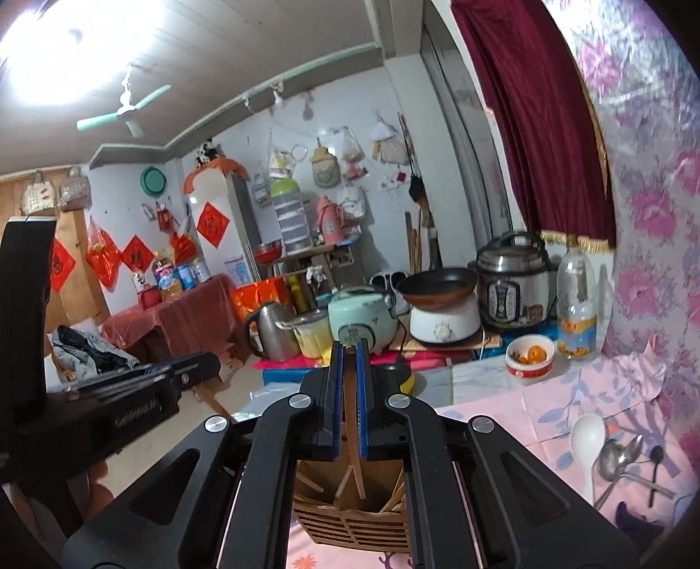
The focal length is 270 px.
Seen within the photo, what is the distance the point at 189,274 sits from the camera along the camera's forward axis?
1.713m

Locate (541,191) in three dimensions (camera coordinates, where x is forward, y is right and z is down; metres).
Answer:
(0.662, 0.604, -0.277)

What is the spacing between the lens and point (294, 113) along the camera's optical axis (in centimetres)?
215.2

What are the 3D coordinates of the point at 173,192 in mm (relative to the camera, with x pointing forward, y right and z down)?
(2513, -2042, -1003)

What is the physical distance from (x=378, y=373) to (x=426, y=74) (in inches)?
94.15

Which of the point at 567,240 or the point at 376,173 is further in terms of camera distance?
the point at 376,173

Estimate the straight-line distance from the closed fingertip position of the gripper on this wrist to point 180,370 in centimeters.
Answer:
10.5

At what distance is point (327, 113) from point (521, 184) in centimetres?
196.7

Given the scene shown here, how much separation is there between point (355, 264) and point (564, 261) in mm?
1797

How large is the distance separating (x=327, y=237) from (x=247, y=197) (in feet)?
3.355

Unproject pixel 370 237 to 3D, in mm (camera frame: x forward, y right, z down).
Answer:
(2350, 174, -367)

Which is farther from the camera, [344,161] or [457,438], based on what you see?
[344,161]

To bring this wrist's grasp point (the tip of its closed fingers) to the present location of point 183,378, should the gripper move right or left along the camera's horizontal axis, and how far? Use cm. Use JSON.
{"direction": "left", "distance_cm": 10.1}

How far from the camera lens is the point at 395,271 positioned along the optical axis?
238.8 cm

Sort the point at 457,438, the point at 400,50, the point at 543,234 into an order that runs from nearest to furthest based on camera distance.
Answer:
the point at 457,438 < the point at 543,234 < the point at 400,50

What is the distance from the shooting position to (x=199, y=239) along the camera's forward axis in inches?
91.74

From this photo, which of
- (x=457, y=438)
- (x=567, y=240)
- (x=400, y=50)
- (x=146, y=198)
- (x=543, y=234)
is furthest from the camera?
(x=146, y=198)

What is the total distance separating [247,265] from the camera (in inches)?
90.04

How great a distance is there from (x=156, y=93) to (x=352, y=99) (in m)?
1.688

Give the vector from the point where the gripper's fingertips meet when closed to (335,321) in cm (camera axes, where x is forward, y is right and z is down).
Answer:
(72.0, -4.8, 9.5)

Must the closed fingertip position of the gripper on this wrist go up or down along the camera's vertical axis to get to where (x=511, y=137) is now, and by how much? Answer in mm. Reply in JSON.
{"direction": "up", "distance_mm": 516}

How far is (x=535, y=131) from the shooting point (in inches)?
22.66

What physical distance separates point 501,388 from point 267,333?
0.802m

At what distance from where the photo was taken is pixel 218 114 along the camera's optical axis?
192.8 cm

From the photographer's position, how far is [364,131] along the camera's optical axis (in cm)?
207.5

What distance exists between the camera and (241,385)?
5.713 feet

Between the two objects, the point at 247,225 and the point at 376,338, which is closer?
the point at 376,338
